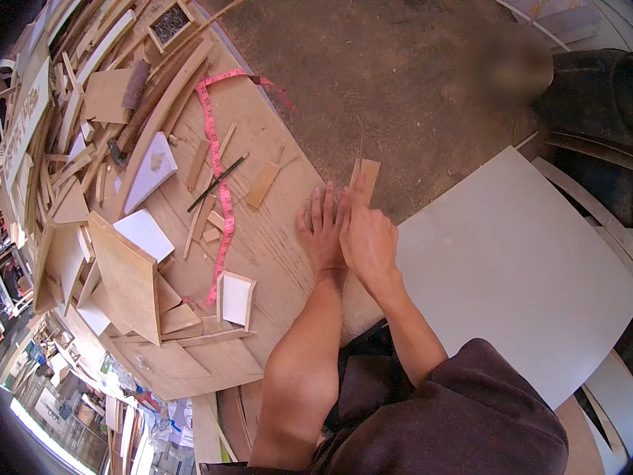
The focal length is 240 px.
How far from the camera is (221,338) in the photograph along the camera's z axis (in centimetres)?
55.6

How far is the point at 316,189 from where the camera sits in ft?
1.399

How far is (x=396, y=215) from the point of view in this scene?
1.167m

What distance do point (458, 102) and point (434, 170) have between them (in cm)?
39.9

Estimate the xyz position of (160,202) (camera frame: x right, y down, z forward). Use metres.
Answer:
(-0.340, -0.072, 0.445)

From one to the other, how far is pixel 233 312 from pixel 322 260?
0.259 metres

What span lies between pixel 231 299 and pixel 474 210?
1.145 m

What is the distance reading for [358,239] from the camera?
317mm

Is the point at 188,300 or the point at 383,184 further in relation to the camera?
the point at 383,184

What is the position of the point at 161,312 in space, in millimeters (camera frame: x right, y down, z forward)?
(-402, 194, 513)

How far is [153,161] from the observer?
0.378m

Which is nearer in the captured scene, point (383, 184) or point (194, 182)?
point (194, 182)

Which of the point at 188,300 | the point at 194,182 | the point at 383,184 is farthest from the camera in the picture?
the point at 383,184

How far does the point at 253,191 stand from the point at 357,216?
8.40 inches

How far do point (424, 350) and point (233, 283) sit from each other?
0.387m

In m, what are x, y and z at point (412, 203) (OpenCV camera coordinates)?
(0.479, -0.169, 1.148)

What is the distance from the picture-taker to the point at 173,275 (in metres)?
0.503

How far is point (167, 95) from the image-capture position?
323 millimetres

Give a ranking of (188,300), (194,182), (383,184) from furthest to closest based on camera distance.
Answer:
1. (383,184)
2. (188,300)
3. (194,182)

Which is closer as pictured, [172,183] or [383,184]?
[172,183]

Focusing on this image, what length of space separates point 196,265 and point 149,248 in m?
0.117

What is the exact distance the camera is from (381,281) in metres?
0.300

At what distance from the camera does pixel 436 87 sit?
0.935 m
